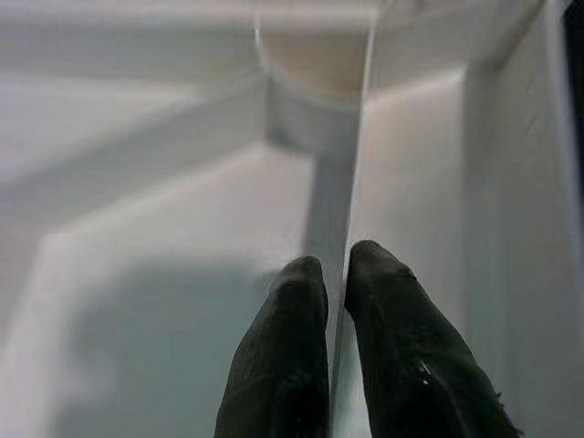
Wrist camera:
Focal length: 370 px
Operator: Say whether the spot at (x=464, y=69) sits closer to the lens than the spot at (x=391, y=264) does. Return a boolean.
Robot: false
Operator: dist the spot at (x=483, y=78) to the spot at (x=360, y=262) in m?
Robot: around 0.104 metres
Operator: Can you tell me which is farther away, the spot at (x=286, y=187) or the spot at (x=360, y=262)?
Robot: the spot at (x=286, y=187)
Operator: distance camera the spot at (x=483, y=78)
[m]
Robot: around 0.137 metres
Operator: What is the distance between the camera and the spot at (x=164, y=191) in m?
Robot: around 0.142 metres
Operator: What depth does the camera see the spot at (x=53, y=385) at in m?
Robot: around 0.128 metres
